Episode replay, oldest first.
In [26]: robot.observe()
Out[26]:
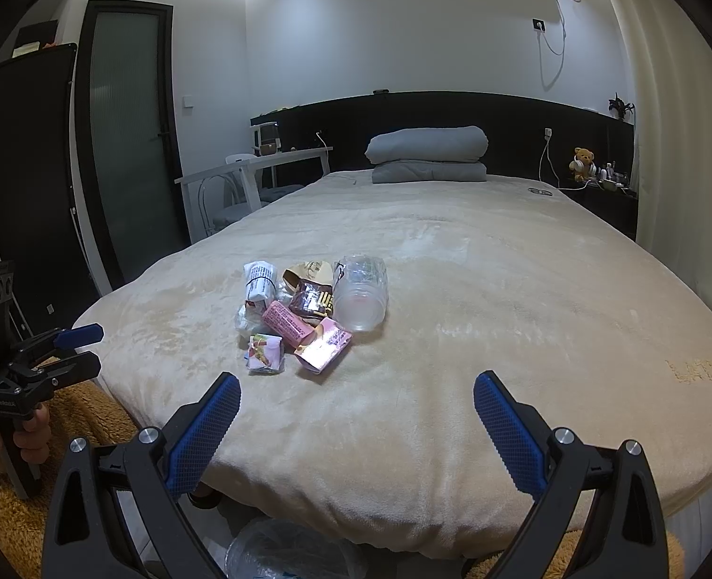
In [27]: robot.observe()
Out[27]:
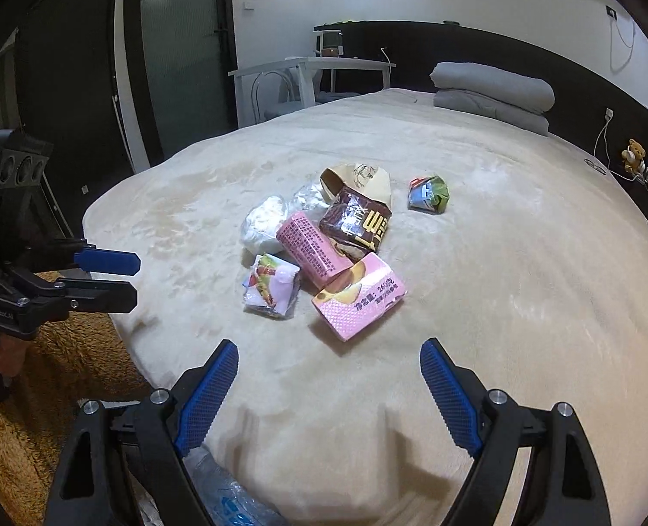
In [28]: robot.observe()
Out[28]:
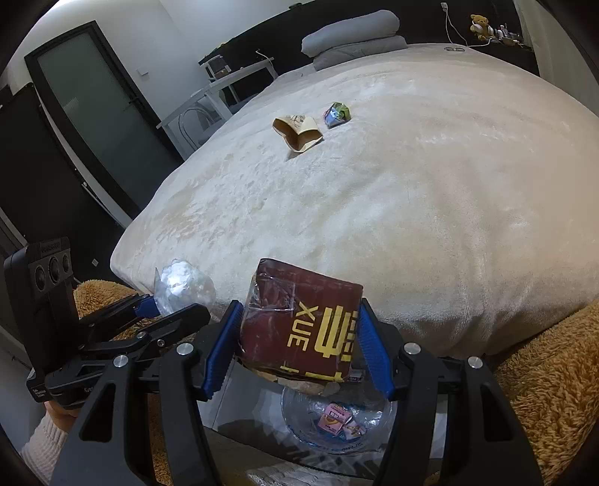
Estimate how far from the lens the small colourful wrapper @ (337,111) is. ~13.5 inches
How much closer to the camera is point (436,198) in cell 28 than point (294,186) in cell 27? 6.7 inches
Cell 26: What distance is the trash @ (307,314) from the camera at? ~14.5 inches
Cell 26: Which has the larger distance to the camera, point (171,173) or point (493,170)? point (493,170)
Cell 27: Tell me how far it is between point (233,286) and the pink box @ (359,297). ~4.9 inches
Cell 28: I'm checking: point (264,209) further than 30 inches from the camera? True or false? false
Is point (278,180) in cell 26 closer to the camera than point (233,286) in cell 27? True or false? false
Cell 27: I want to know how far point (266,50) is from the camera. ~54.1 inches
